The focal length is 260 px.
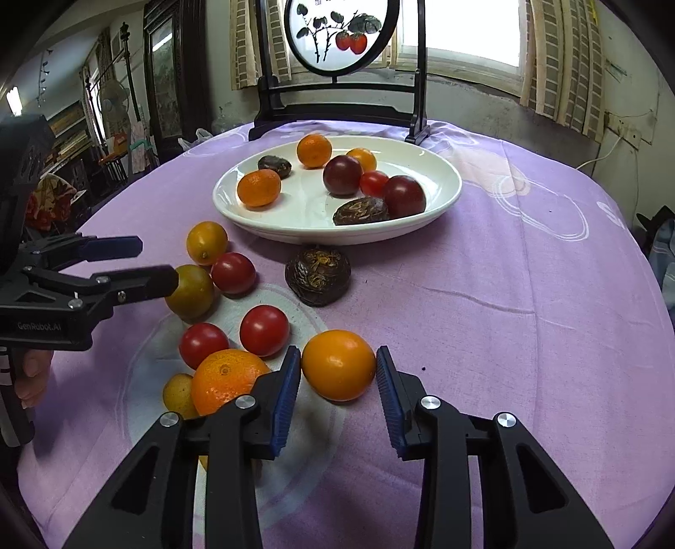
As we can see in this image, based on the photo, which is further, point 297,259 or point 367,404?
point 297,259

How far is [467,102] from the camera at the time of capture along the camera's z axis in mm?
723

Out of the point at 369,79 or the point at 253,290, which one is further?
the point at 369,79

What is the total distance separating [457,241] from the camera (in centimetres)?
21.0

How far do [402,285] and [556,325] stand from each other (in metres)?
0.128

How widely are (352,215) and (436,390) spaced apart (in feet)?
0.417

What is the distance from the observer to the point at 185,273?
0.155 m

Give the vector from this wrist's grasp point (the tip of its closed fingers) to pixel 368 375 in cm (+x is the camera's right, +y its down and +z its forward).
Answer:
(1.2, 0.3, -1.6)

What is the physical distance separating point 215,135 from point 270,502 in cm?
173.6

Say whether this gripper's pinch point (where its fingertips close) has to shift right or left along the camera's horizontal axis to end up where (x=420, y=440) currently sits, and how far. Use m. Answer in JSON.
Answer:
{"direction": "right", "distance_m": 0.023}

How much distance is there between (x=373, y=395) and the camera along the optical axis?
129 mm

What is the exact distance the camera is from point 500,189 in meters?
0.270

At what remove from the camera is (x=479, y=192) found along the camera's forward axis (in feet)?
0.878

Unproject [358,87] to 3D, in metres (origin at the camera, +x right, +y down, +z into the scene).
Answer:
(0.036, -0.370, 0.375)

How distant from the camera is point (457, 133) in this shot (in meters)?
0.429

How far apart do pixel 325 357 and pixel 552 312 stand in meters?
0.176

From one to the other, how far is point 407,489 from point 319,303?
0.122m

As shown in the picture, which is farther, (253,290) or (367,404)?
(253,290)

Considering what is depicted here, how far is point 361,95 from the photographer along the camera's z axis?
897mm

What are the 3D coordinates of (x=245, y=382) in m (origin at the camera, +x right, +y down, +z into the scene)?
(-0.042, 0.042, 0.105)

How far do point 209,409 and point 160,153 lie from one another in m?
2.036

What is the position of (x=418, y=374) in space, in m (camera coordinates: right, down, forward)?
(0.044, 0.048, 0.134)

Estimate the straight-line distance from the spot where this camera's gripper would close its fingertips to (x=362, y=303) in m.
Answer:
0.052

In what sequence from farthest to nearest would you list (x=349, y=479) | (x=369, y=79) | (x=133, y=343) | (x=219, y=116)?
(x=219, y=116) → (x=369, y=79) → (x=133, y=343) → (x=349, y=479)

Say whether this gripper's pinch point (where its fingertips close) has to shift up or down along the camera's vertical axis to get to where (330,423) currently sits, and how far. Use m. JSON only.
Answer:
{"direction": "down", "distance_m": 0.032}

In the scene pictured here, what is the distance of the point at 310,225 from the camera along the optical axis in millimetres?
218

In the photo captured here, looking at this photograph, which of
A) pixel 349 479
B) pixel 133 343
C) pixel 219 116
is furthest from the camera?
pixel 219 116
